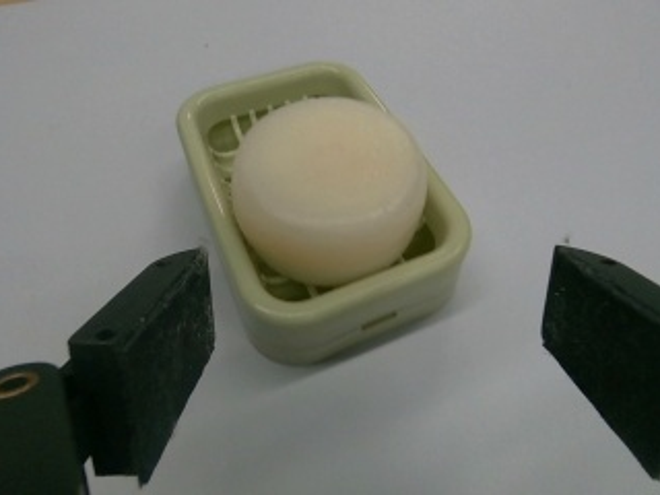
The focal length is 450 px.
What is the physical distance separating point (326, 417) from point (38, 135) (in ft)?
0.663

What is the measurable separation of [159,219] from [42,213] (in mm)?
54

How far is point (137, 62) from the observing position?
0.261 m

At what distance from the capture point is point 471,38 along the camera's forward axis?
278mm

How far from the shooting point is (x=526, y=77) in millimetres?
257

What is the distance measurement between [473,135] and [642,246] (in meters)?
0.092

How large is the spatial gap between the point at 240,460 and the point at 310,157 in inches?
3.97

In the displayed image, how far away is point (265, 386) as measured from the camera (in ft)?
0.516

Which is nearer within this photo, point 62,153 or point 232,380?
point 232,380

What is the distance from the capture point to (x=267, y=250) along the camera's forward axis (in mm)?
146

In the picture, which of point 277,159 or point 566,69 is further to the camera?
point 566,69

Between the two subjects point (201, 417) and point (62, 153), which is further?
point (62, 153)

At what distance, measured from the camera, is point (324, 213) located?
0.138 metres

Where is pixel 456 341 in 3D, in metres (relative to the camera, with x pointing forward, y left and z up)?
(0.167, -0.047, -0.035)

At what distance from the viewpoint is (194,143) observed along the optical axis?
180mm

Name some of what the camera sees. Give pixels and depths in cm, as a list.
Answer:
- pale green soap dish [436,265]: 14.9 cm
- round cream soap bar [328,203]: 14.0 cm

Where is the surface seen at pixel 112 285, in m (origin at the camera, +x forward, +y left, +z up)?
(0.179, 0.087, -0.015)

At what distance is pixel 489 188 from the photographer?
8.22 inches
